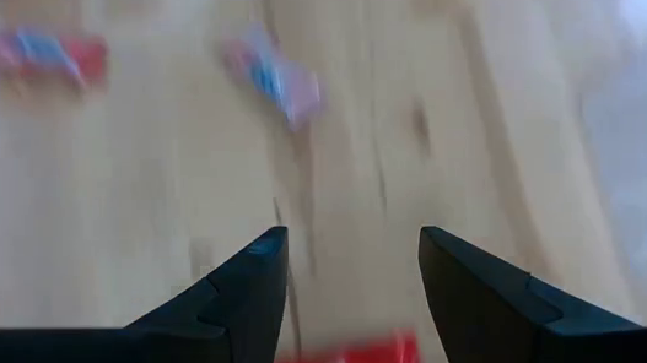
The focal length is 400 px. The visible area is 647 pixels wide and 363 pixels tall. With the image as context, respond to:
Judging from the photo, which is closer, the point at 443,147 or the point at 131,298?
the point at 131,298

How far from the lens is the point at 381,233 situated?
0.649 ft

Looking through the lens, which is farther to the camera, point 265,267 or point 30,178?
point 30,178

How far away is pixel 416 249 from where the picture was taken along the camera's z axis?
197 mm

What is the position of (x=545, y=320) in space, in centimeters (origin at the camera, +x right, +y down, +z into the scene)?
(3.4, 2.1, 5.9)

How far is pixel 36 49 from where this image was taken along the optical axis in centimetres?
19.6

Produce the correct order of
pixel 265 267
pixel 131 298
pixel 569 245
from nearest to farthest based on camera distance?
pixel 265 267, pixel 131 298, pixel 569 245

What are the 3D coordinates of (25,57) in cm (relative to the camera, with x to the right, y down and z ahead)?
(-14.7, -6.1, 19.4)

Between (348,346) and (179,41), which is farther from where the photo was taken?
(179,41)

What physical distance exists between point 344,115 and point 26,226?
0.163 meters

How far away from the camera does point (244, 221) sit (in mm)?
194

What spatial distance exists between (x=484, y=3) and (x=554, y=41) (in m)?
0.047

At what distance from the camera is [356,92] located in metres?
0.214

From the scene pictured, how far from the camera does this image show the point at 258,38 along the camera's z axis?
0.712 ft

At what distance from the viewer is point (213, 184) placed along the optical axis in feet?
0.645

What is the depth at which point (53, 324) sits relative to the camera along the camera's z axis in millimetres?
176

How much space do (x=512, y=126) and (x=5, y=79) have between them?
0.268m

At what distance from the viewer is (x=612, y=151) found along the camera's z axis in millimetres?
218

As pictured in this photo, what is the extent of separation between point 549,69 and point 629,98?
5.0cm

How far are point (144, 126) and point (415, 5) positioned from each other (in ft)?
0.545

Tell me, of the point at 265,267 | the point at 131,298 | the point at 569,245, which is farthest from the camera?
the point at 569,245

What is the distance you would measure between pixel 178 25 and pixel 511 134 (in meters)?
0.192

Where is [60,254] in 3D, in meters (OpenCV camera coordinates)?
(-0.122, 0.034, 0.183)
